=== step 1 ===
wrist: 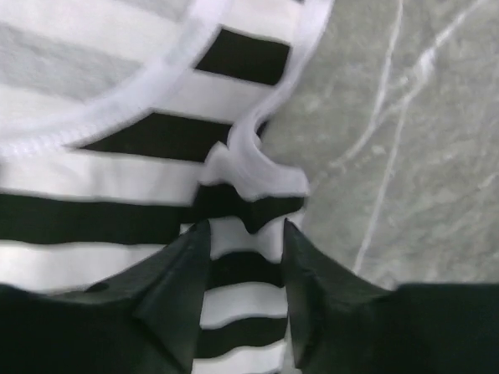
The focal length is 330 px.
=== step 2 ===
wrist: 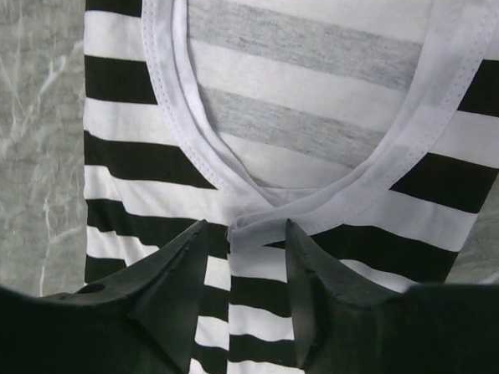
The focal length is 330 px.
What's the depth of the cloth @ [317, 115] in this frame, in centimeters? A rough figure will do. 15
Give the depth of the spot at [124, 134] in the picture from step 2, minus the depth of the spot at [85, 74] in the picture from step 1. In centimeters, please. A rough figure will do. 5
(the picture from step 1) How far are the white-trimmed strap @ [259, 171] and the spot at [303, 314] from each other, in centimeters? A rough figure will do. 9
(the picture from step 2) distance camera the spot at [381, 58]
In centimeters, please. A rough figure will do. 14
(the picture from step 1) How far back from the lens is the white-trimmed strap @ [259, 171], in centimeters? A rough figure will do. 15
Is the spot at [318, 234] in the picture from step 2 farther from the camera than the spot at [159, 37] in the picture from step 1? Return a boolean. true
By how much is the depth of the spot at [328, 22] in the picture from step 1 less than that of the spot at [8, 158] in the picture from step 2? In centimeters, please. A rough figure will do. 5
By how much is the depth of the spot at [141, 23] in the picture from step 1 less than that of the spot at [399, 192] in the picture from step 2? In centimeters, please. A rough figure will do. 2
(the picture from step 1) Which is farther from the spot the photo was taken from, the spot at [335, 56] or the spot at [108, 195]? spot at [335, 56]
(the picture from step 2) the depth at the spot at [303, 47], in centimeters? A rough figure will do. 15
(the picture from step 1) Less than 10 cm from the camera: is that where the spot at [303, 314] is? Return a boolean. true
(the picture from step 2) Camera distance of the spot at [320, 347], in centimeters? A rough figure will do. 7
